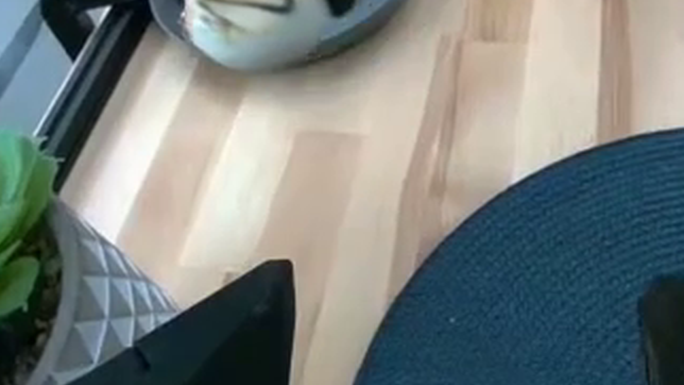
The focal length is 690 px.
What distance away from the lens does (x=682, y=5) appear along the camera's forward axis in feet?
1.330

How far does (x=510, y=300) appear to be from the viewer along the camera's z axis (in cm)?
32.9

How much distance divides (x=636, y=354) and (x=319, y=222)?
176mm

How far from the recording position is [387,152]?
39.8cm

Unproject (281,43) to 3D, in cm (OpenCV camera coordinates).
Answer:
(-1.6, -4.2, 19.4)

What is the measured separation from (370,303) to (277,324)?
261mm

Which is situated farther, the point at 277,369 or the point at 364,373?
the point at 364,373

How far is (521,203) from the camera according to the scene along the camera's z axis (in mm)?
355

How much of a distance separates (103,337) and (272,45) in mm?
124

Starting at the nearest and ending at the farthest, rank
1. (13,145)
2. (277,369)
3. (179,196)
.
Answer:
(277,369) → (13,145) → (179,196)

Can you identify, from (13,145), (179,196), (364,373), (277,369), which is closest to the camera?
(277,369)

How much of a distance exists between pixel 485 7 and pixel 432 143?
113 mm

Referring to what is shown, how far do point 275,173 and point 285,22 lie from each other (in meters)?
0.222

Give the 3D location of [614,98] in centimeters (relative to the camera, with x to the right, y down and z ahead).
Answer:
(15.7, -5.4, 38.0)

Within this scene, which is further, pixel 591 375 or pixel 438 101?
pixel 438 101

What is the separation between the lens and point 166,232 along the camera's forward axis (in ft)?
1.326

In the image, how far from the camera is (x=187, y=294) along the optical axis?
0.378m

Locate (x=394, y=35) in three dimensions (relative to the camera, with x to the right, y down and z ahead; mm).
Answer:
(35, -103, 448)

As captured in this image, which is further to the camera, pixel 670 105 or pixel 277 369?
pixel 670 105

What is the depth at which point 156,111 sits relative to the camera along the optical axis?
459 mm

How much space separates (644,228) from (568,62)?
12.1cm

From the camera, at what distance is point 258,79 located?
1.490 ft

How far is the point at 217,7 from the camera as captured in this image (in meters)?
0.197
